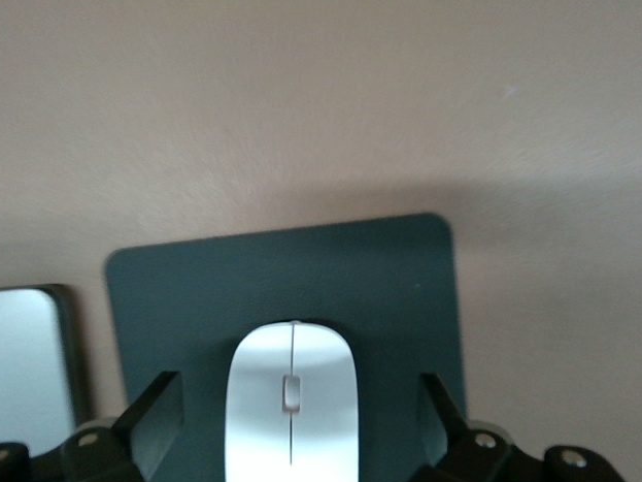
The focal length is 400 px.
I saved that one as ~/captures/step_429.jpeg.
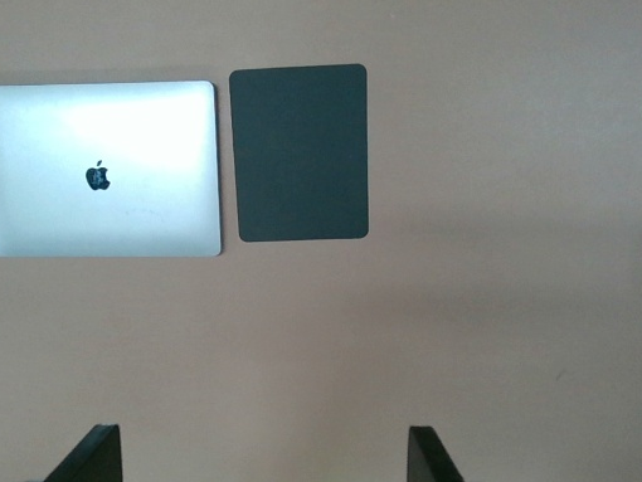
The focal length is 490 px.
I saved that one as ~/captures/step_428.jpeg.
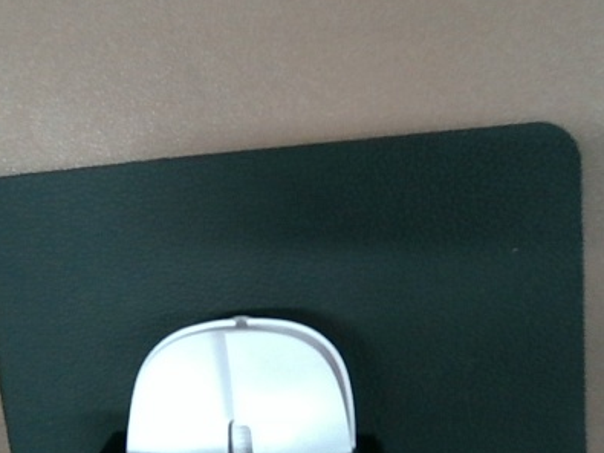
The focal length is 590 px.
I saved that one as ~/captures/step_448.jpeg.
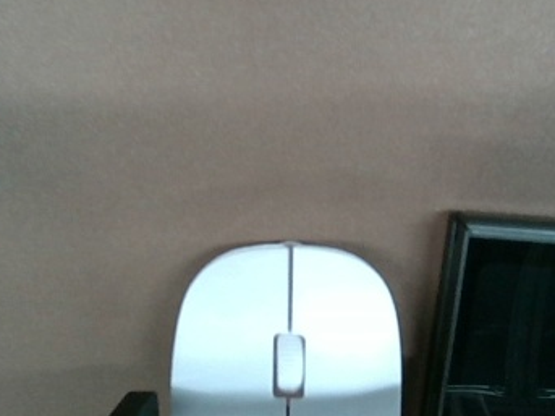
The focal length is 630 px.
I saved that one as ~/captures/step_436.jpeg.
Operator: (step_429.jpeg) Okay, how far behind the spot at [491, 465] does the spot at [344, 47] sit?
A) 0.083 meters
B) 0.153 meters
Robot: A
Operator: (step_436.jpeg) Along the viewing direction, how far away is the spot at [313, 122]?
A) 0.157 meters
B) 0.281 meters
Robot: A
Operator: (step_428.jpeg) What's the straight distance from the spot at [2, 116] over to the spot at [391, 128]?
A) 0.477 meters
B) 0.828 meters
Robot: A
